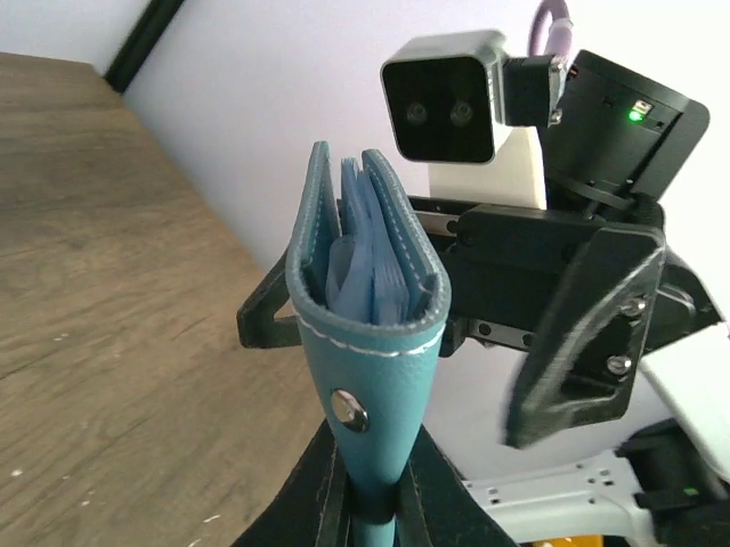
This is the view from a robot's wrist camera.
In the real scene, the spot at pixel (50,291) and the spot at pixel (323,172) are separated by 48 cm, point to point.
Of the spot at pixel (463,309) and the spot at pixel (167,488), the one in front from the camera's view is the spot at pixel (463,309).
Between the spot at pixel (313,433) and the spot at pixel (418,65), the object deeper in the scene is the spot at pixel (313,433).
